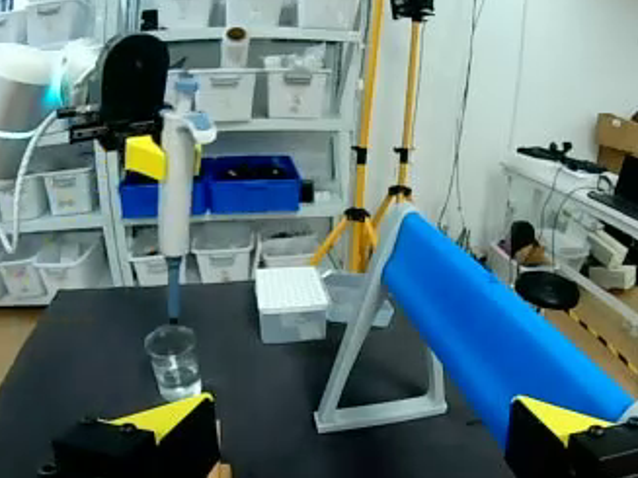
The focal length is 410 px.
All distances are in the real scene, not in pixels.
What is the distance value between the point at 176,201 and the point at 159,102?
0.131 m

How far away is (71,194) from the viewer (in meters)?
1.778

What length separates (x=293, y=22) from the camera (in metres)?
1.788

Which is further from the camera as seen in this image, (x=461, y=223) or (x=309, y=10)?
(x=461, y=223)

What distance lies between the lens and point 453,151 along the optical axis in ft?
8.250

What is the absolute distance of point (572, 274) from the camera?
2.264 m

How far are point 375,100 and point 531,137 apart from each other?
122.2cm

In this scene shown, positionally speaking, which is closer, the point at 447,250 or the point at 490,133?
the point at 447,250

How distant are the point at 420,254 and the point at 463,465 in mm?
262

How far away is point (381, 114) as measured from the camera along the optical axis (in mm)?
2330

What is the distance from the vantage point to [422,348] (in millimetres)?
595

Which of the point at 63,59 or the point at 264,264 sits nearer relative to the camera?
the point at 63,59

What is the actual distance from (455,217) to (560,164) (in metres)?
0.889

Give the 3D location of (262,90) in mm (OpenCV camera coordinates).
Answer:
(-271, -681, 1804)

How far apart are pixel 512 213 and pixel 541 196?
280 mm

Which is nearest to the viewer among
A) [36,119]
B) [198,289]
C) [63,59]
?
[63,59]

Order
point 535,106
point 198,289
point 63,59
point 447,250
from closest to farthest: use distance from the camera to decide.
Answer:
point 447,250 → point 63,59 → point 198,289 → point 535,106

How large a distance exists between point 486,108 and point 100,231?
8.166 ft

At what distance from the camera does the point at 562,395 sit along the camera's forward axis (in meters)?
0.158

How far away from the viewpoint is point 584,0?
88.80 inches

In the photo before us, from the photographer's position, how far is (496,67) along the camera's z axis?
2.371m

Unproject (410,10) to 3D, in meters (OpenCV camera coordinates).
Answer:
(0.422, -1.138, 1.781)

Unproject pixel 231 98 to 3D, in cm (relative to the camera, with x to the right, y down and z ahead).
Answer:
(-38.0, -59.2, 164.9)
